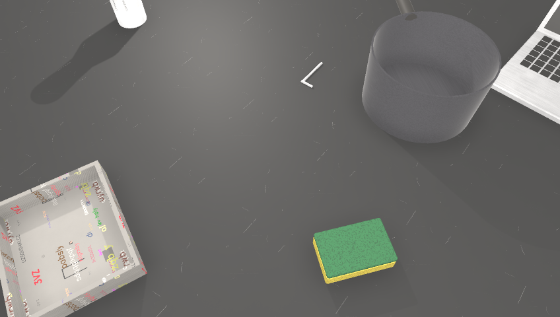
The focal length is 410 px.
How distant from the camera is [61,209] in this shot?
2.024ft

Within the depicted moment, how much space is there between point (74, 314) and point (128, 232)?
12.0 centimetres

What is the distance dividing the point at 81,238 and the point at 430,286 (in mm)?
494

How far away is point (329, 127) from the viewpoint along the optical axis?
70.5 centimetres

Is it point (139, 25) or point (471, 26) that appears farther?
point (139, 25)

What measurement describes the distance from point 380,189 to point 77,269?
45.4 centimetres

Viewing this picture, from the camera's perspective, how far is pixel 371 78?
66.5 cm

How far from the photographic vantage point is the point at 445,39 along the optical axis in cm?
72.8

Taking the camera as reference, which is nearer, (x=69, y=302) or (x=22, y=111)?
(x=69, y=302)

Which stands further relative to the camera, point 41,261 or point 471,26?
point 471,26

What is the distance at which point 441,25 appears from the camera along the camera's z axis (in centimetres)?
71.2

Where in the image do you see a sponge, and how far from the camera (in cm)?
(354, 250), 54.9 cm

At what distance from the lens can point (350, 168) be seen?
65.7 centimetres

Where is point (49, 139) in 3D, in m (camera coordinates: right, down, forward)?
(-0.393, -0.033, 0.697)

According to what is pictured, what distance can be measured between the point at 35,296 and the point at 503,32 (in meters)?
0.952

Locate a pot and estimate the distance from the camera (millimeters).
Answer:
[428, 68], 780 millimeters

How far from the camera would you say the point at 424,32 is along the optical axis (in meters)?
0.732

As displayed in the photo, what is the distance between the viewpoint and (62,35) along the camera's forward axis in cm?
85.1

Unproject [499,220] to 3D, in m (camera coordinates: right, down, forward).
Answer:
(0.324, 0.091, 0.604)
